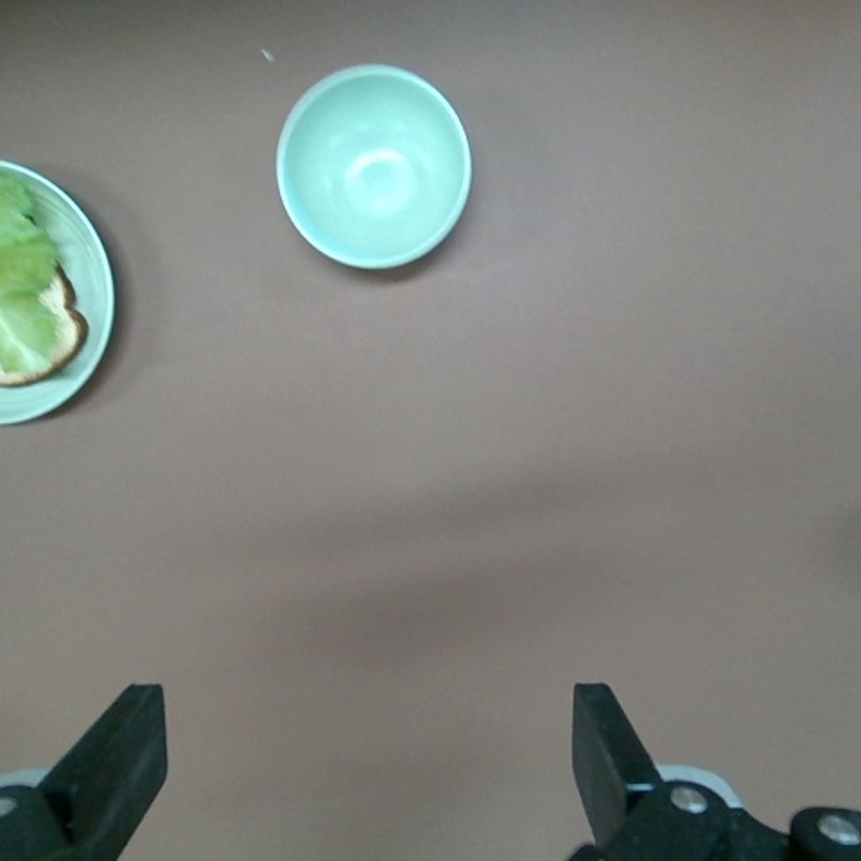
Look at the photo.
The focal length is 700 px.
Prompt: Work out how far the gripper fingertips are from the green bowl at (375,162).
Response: 448 millimetres, roughly.

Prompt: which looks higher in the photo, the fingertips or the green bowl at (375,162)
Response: In the photo, the green bowl at (375,162) appears higher than the fingertips.

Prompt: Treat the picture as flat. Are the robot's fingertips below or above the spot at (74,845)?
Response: In the picture, the robot's fingertips are above the spot at (74,845).

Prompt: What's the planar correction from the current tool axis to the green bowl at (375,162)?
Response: Move the gripper 20 millimetres to the left and 237 millimetres up.

